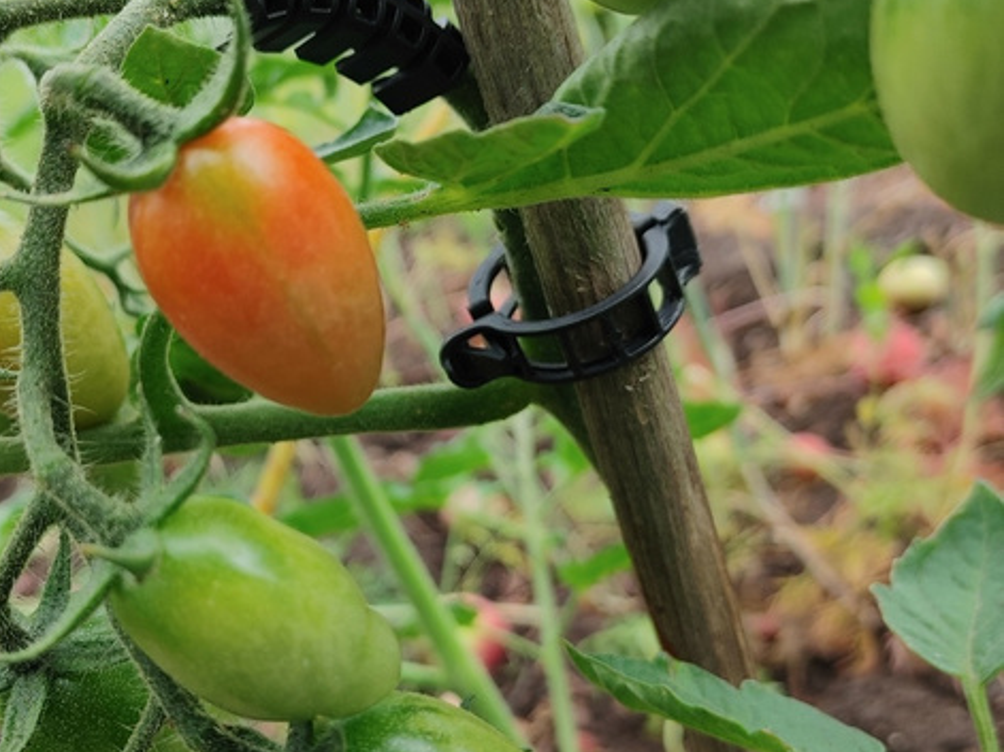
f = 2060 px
nearer the camera, the tomato leaf located at (695, 92) or the ribbed black clip located at (348, 22): The tomato leaf
nearer the camera, pixel (369, 740) or pixel (269, 203): Pixel (269, 203)
depth reading for the cluster of tomatoes located at (263, 599): 264mm
pixel (693, 101) distance to camera: 257mm
Distance (the tomato leaf located at (695, 92), the ribbed black clip located at (348, 22)): 68mm
